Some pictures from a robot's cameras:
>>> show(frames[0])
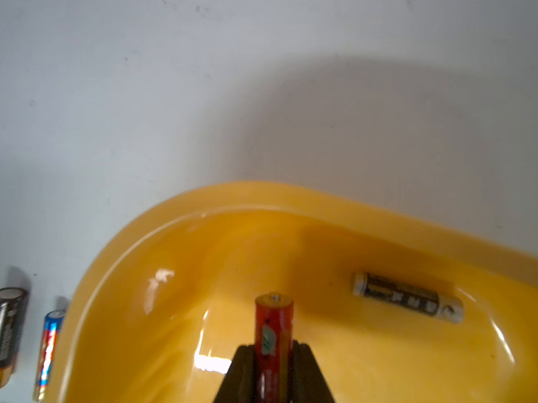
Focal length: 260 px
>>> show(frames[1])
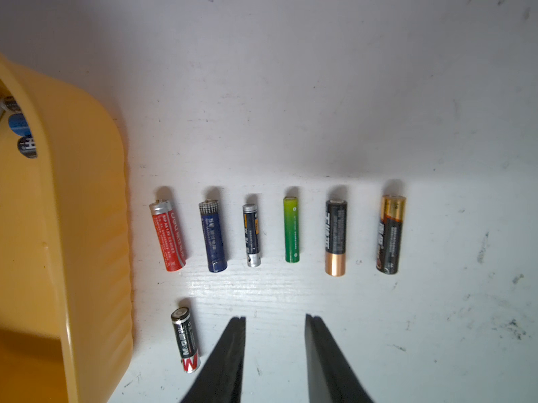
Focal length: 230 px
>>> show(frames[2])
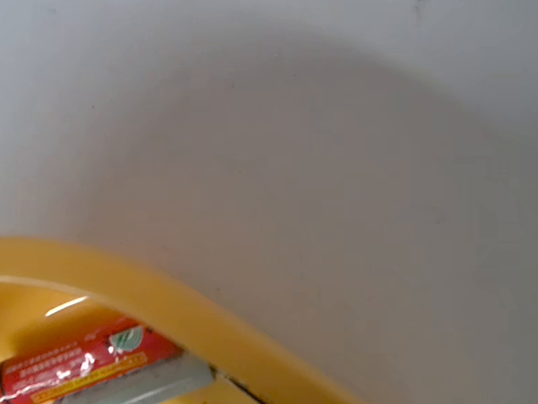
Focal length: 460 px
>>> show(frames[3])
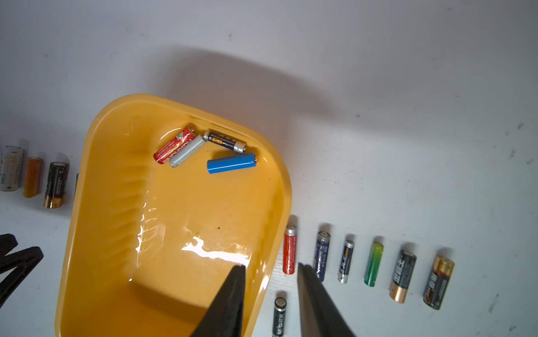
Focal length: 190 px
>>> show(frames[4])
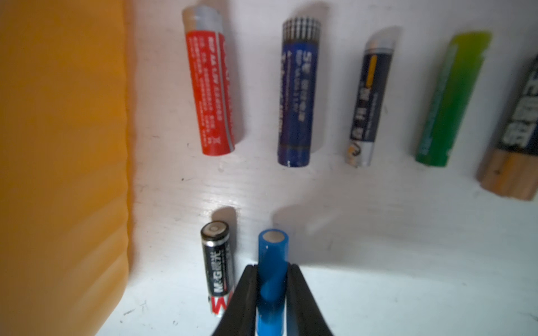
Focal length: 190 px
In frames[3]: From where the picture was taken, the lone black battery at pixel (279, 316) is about 20 centimetres away.
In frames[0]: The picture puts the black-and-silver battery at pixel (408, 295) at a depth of 10 centimetres.
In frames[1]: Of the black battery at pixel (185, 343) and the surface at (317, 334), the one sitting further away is the black battery at pixel (185, 343).
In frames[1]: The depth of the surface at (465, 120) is 14 centimetres.
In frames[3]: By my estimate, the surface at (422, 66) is 18 centimetres from the camera.
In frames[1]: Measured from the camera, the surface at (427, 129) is 14 centimetres away.
